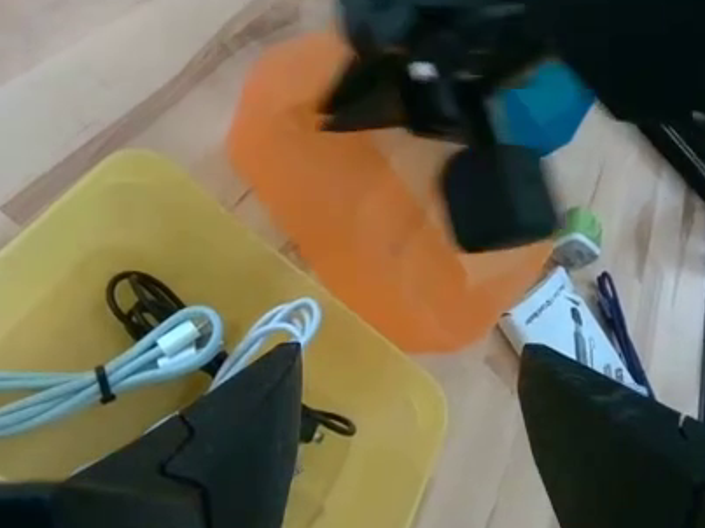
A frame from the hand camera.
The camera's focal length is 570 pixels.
Compute the lateral displacement of the yellow bin at (25, 322) from the center of the fingertips.
The lateral shift required before the jaws line up with the yellow bin at (25, 322) is 15.5 centimeters to the left.
Please estimate how far the yellow bin at (25, 322) lies ahead of the gripper tips along its pointing axis.
Along the tool axis, the yellow bin at (25, 322) sits beyond the tool tip by 12.2 centimeters.
